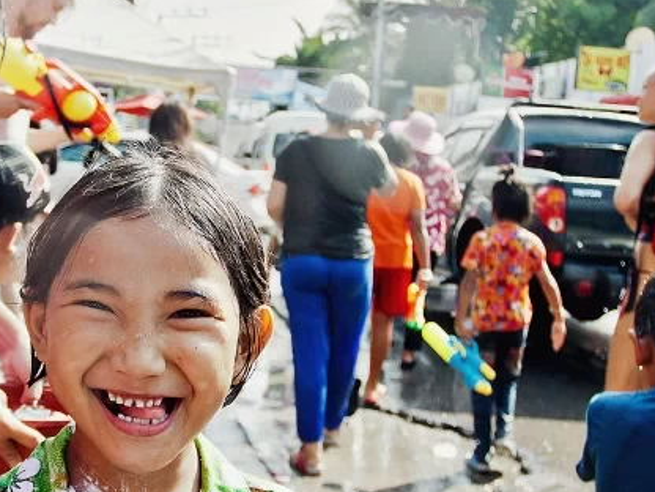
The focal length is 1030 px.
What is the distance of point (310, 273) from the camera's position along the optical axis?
188 inches

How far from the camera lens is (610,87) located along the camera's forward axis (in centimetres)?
3005

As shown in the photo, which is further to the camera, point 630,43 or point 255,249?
point 630,43

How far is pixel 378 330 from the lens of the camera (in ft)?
20.5

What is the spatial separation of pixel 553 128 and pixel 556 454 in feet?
10.6

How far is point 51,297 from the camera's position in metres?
1.26

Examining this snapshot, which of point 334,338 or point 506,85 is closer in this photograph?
point 334,338

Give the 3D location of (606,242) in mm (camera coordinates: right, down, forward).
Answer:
(1851, -27, 6998)

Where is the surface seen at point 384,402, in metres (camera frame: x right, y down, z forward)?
(0.35, 0.96, 6.36)

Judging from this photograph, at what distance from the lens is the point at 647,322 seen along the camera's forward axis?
2700 millimetres

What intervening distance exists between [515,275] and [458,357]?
54 centimetres

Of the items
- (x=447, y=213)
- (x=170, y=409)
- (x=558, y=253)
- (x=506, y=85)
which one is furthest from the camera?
(x=506, y=85)

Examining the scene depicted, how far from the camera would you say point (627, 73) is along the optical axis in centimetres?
3003

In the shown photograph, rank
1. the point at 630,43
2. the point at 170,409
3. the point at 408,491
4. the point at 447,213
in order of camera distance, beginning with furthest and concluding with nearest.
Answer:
the point at 630,43, the point at 447,213, the point at 408,491, the point at 170,409

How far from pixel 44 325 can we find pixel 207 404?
0.78 ft

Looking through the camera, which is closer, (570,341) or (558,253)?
(558,253)

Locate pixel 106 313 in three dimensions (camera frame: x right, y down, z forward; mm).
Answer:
(-258, 78, 1189)

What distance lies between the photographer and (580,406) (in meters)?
6.55

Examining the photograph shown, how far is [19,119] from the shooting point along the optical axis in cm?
407

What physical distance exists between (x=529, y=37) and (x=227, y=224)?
5310 cm

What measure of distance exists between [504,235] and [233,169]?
10.9 metres

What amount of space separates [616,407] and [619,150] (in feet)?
18.8

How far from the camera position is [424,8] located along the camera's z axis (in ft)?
205
